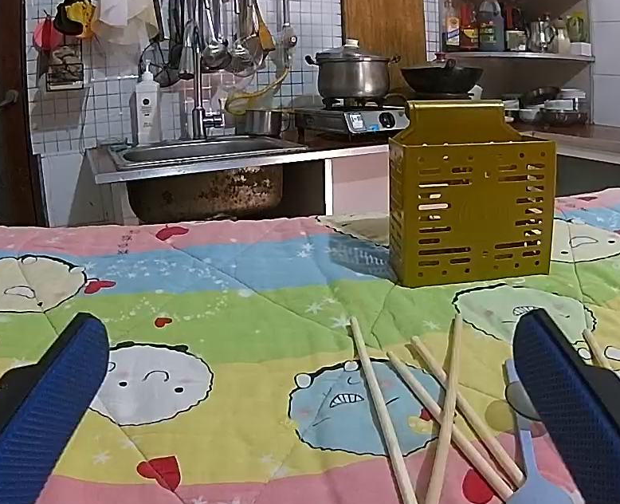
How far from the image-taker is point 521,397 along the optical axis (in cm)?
26.7

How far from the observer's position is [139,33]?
1.398 metres

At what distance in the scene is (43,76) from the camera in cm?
133.8

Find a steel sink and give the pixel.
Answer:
[195,154]

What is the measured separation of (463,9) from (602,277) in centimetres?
200.6

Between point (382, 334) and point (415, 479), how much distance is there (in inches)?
5.96

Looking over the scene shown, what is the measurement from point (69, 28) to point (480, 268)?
1347 millimetres

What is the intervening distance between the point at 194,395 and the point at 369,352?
0.400 feet

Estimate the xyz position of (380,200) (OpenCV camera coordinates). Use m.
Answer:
(0.217, -0.156, 1.499)

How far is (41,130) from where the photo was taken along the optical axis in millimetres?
1446

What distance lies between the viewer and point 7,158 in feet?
4.678

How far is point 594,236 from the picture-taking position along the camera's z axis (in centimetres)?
49.7

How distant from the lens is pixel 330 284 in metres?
0.445

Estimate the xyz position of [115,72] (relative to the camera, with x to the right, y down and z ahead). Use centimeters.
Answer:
(-66.7, -59.3, 149.9)

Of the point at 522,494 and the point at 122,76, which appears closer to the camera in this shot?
the point at 522,494

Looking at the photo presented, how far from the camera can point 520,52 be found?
186.8 centimetres

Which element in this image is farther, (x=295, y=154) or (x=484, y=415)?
(x=295, y=154)

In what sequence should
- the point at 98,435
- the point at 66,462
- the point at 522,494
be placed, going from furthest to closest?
the point at 98,435 > the point at 66,462 > the point at 522,494
